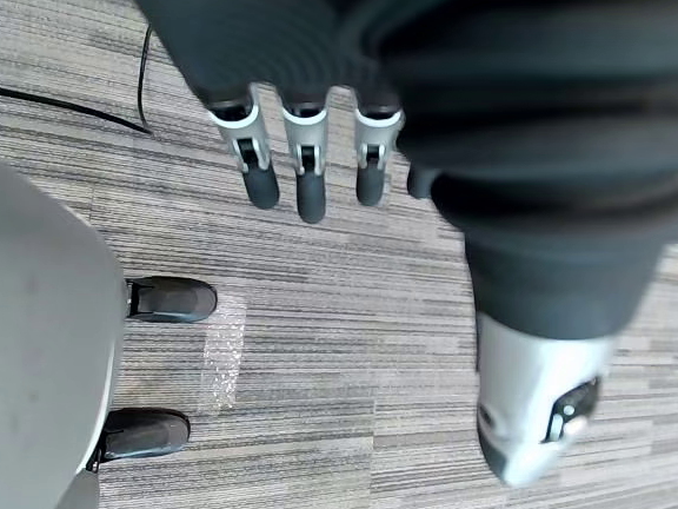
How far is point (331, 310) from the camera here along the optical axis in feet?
2.16

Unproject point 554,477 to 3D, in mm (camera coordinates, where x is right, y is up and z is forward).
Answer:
(513, -529, 804)

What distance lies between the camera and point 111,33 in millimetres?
592

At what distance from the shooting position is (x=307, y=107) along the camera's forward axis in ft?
0.43

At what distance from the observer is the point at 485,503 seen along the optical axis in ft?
2.39

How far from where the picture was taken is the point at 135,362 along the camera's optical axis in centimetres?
55.0

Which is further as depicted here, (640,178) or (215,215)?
(215,215)

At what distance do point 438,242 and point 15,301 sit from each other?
0.70m

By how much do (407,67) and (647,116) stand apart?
0.119ft

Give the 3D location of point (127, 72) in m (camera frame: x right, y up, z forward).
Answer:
(-0.330, 0.284, 0.590)

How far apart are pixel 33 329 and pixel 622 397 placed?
1.23 m

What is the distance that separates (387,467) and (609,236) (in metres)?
0.73

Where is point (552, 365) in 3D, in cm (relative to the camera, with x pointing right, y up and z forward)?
(4.1, -2.1, 6.5)

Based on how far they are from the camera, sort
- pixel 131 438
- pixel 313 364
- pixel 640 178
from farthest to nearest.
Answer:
pixel 313 364, pixel 131 438, pixel 640 178

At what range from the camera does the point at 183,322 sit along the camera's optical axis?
0.57 m

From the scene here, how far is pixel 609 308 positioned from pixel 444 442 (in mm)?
770

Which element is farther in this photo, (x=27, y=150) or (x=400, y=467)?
(x=400, y=467)

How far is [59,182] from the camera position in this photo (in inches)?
21.47

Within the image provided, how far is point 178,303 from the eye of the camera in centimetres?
55.4

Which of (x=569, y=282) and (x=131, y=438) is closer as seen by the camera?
(x=569, y=282)

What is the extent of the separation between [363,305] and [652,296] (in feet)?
3.10

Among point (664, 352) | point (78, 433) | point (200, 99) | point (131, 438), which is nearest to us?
point (200, 99)

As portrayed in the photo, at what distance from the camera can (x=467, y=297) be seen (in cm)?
77.0
